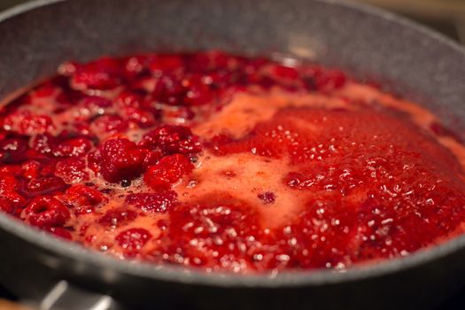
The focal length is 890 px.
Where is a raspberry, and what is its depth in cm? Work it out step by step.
Pixel: (172, 140)
Opposite edges: (143, 137), (199, 143)
Apparent size = √((199 - 143)² + (143 - 137)²) = 56 px
True size ≈ 2.2 cm
Distance from the camera = focal length · true size / apparent size = 890 · 2.2 / 56 = 35.0 cm
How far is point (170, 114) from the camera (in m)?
0.376
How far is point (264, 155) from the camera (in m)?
0.338
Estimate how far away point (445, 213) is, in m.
0.310
